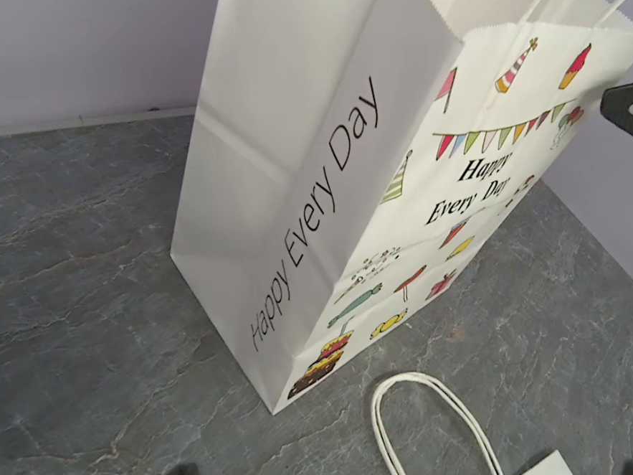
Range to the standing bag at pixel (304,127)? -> About 24.4 centimeters.
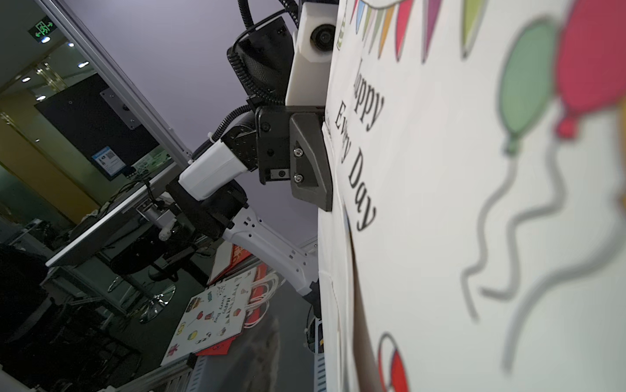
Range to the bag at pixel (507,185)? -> About 3.9 centimeters.
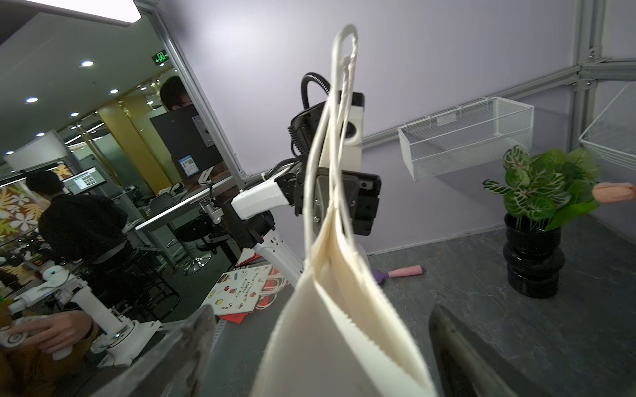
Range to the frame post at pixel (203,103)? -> About 71.9 centimeters.
